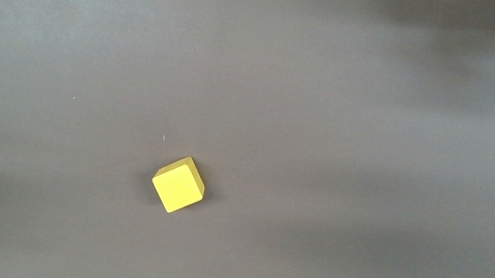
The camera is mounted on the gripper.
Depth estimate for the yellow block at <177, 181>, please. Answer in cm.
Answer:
49.5 cm.
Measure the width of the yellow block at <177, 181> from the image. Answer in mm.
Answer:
55 mm.
